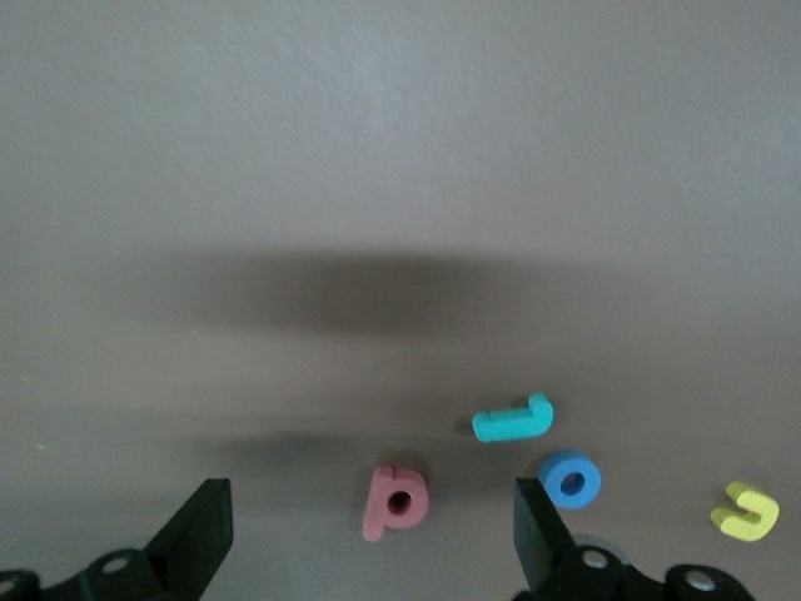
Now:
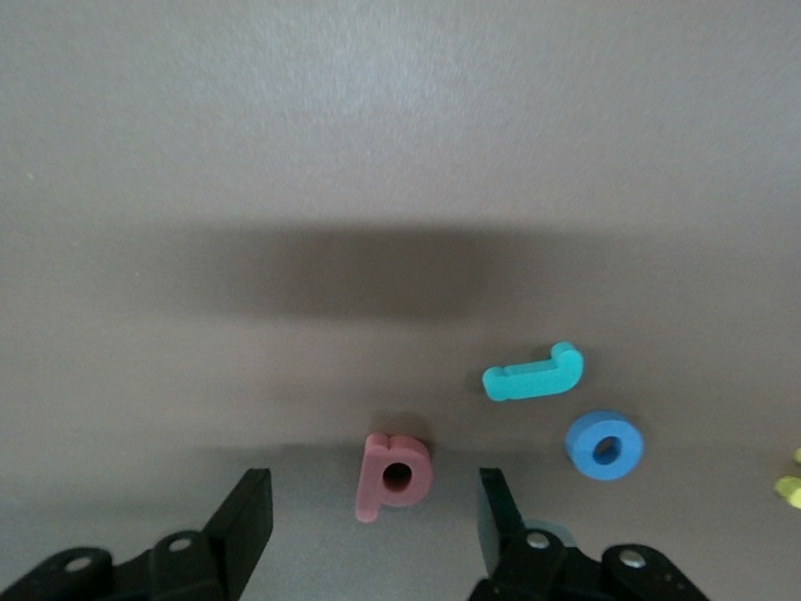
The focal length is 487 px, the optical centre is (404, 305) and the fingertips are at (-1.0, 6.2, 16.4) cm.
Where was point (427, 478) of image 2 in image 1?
[424, 505]
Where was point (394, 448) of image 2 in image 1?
[398, 479]
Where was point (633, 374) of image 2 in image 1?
[594, 422]
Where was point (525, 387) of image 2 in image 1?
[505, 431]
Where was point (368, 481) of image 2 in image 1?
[375, 506]
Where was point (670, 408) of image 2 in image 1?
[624, 450]
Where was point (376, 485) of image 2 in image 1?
[381, 510]
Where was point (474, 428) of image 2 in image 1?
[463, 463]
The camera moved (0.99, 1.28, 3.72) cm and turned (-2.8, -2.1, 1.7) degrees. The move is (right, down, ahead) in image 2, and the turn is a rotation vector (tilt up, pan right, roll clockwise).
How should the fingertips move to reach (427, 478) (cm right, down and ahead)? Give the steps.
Match in image 1: (424, 505)
Lens distortion: small
With the camera's turn undone = (424, 505) rotated by (2.8, 2.1, -1.7) degrees = (447, 477)
Shift in x = 447 - 427 = 20 px
Pixels from centre = 447 - 404 = 43 px
Depth = (focal length * move right - pixels from centre * move ahead) / shift = (487 * 0.99 - 43 * 3.72) / 20 = (482.13 - 159.96) / 20 = 322.17 / 20 = 16.1 cm
Right of the camera = (x - centre x) * depth / focal length = (427 - 404) * 16.1 / 487 = 0.8 cm
Down from the camera = (y - centre y) * depth / focal length = (478 - 305) * 16.1 / 487 = 5.7 cm
Offset = (right, down, depth) - fingertips = (0.8, 5.7, 16.1) - (-1.0, 6.2, 16.4) = (1.8, -0.5, -0.3) cm
Between the fingers? yes
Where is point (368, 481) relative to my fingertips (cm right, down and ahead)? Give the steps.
Match in image 1: (375, 506)
Lens distortion: small
With the camera's turn undone = (375, 506) rotated by (2.8, 2.1, -1.7) degrees = (399, 479)
Shift in x = 399 - 368 = 31 px
Pixels from centre = 399 - 404 = -5 px
Depth = (focal length * move right - pixels from centre * move ahead) / shift = (487 * 0.99 - (-5) * 3.72) / 31 = (482.13 - (-18.6)) / 31 = 500.73 / 31 = 16.2 cm
Right of the camera = (x - centre x) * depth / focal length = (368 - 404) * 16.2 / 487 = -1.2 cm
Down from the camera = (y - centre y) * depth / focal length = (481 - 305) * 16.2 / 487 = 5.9 cm
Offset = (right, down, depth) - fingertips = (-1.2, 5.9, 16.2) - (-1.0, 6.2, 16.4) = (-0.2, -0.3, -0.2) cm
Between the fingers? yes
